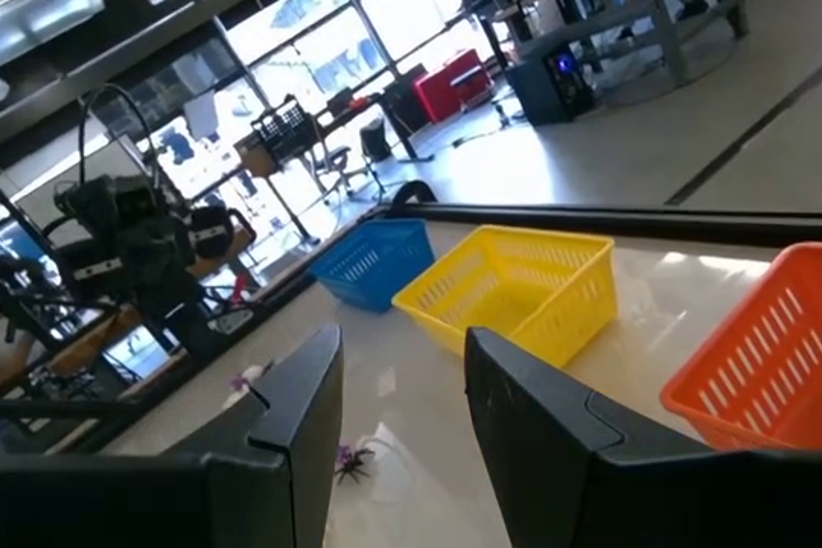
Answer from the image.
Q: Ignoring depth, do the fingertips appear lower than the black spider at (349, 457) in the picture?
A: no
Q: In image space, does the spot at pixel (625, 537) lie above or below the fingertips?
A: below
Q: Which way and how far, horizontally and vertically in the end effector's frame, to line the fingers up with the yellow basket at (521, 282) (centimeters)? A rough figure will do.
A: 12 centimeters to the right; 10 centimeters down
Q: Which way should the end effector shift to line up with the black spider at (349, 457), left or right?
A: left
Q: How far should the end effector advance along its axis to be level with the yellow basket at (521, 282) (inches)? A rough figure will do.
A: ~12 inches
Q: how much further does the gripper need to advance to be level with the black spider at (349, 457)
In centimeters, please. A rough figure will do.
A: ~19 centimeters
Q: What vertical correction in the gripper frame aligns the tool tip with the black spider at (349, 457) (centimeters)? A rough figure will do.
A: 19 centimeters down
